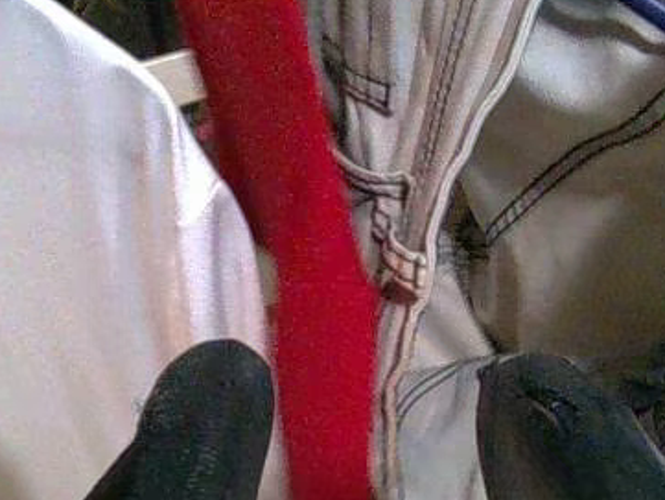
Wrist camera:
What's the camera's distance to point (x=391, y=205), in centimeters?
27.6 centimeters

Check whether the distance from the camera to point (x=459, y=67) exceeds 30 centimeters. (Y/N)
N

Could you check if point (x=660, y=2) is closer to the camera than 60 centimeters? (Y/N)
Y

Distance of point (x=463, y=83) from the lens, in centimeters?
22.8 centimeters

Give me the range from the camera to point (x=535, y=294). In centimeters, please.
42.0 centimeters

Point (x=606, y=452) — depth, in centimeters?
7.2 centimeters

